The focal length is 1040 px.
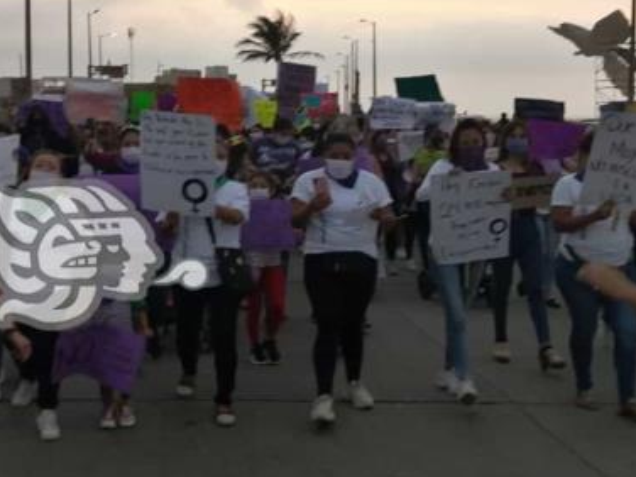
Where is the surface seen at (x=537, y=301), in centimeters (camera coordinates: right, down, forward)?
(160, 46, 797)

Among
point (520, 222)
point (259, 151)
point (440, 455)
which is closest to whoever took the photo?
point (440, 455)

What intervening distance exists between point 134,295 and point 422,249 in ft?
18.1

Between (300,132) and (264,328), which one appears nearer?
(264,328)

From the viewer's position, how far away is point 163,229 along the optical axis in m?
6.66

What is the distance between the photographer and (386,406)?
671 cm

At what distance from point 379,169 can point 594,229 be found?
5.68 m

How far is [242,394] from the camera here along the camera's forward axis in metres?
6.92

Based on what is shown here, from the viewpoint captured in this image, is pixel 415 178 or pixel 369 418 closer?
pixel 369 418

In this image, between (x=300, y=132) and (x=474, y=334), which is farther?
(x=300, y=132)

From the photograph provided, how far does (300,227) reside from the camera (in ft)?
20.6

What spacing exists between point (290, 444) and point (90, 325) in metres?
1.33

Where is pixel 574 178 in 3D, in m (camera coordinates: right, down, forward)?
(1.60, -0.38, 6.75)

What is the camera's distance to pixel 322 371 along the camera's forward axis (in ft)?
20.6

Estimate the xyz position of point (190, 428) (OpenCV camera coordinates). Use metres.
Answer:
(-0.75, 1.11, 6.13)

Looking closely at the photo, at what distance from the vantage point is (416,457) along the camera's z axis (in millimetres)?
5699

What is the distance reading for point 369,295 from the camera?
638cm

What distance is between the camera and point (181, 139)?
6.47 m

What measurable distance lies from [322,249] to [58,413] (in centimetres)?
191

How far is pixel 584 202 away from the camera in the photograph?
20.9ft

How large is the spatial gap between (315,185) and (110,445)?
6.32 feet

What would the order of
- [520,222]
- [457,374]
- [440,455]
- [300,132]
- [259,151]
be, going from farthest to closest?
[300,132] → [259,151] → [520,222] → [457,374] → [440,455]

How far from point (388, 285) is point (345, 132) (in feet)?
17.9
